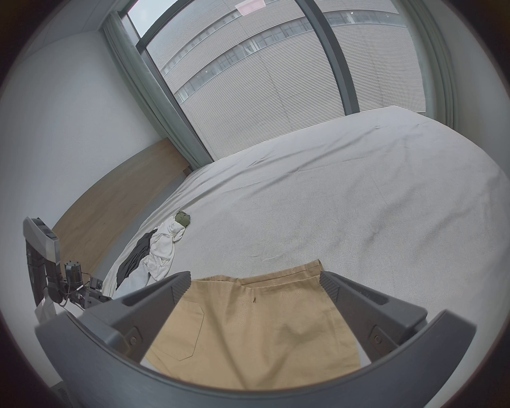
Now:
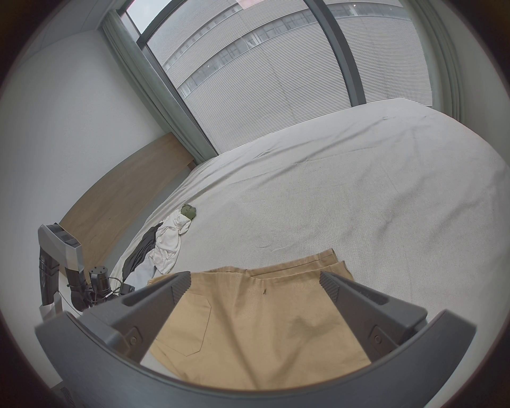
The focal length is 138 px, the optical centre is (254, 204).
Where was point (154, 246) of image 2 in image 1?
[149, 253]
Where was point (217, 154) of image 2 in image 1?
[212, 160]
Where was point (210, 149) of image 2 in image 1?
[205, 155]
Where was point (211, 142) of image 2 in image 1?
[207, 149]
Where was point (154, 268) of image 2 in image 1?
[149, 274]
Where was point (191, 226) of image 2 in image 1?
[184, 234]
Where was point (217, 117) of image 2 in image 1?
[213, 124]
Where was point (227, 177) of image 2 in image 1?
[222, 184]
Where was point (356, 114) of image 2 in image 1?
[349, 123]
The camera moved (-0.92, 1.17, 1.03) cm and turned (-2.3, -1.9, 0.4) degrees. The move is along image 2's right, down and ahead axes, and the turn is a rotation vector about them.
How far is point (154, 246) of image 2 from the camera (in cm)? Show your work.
Match in image 1: (149, 253)
Lens distortion: too large to triangulate
Depth ≈ 45.9 cm
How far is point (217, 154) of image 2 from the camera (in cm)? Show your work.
Match in image 1: (212, 160)
Lens distortion: small
Corrected for the turn = (212, 160) rotated by (2.3, 1.9, -0.4) degrees = (216, 155)
Parallax in x = 216 − 217 = -1 px, too small to triangulate
Depth ≈ 133.5 cm
